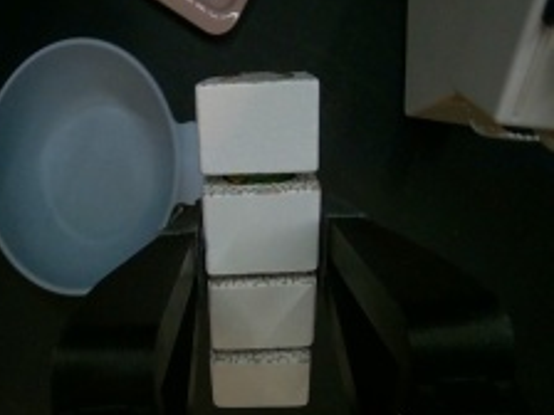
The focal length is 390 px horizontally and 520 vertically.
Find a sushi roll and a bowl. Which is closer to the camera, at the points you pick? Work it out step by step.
Sushi roll: pixel (260, 149), depth: about 11.0 cm
Bowl: pixel (82, 166), depth: about 27.8 cm
Comparison: 11.0 < 27.8
Closer: sushi roll
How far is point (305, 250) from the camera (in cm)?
11.5
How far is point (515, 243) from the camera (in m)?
0.301
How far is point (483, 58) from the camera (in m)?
0.211
